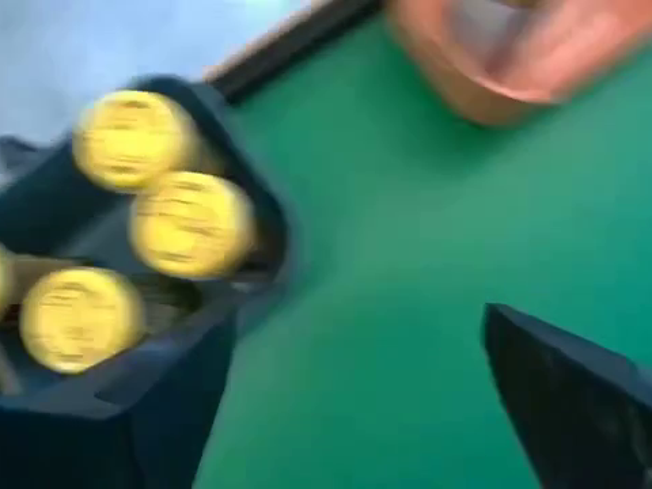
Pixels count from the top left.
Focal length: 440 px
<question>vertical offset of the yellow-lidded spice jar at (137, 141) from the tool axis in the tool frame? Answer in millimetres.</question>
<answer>up 32</answer>
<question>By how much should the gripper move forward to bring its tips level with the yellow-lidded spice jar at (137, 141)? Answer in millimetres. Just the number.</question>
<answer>116</answer>
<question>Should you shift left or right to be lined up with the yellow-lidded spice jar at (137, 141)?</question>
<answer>left</answer>
